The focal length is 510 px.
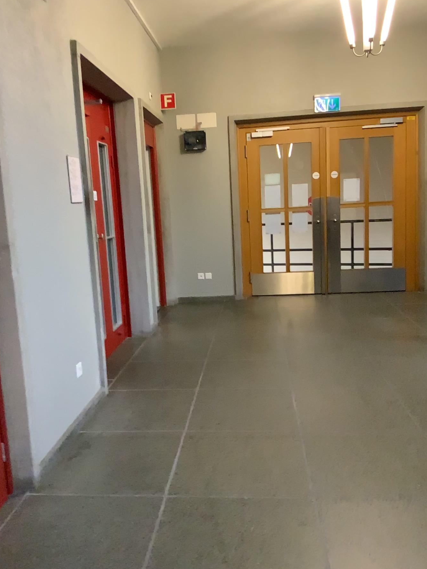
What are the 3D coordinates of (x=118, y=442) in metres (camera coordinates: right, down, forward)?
(-0.55, 0.92, 2.99)

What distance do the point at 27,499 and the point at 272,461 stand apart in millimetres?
1229

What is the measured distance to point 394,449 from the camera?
2798 millimetres

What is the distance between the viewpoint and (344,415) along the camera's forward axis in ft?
10.6

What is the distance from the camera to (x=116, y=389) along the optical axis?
3807mm

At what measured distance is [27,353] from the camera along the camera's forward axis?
8.22 ft

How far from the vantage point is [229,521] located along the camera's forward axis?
2.23 metres

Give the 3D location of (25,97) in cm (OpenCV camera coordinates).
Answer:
(-97, -97, 259)

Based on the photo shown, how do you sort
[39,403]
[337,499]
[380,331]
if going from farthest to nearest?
[380,331] → [39,403] → [337,499]

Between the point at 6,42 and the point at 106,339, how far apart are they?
2.75 meters

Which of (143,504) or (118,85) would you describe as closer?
(143,504)

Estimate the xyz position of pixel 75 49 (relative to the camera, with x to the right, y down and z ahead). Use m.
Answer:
(-0.94, -1.61, 3.43)

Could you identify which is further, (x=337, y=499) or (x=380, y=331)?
(x=380, y=331)

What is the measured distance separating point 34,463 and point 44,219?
1287 mm

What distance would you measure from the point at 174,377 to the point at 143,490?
1542 mm

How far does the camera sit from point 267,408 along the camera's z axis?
338 centimetres

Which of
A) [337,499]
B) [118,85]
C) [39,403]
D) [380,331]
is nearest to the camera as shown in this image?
[337,499]

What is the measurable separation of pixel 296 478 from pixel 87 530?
40.0 inches

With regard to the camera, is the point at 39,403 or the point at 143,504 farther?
the point at 39,403

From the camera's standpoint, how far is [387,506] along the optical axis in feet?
7.53

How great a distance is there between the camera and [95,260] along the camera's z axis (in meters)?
3.85

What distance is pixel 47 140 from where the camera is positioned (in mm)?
2860

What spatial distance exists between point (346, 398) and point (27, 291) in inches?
85.9
